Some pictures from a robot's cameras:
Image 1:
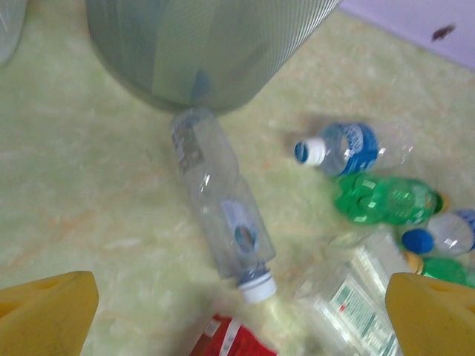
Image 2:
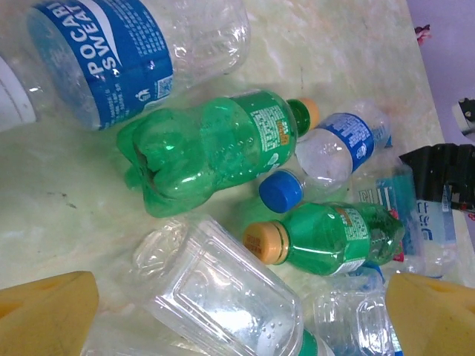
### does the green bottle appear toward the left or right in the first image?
Right.

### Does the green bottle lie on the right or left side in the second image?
Right.

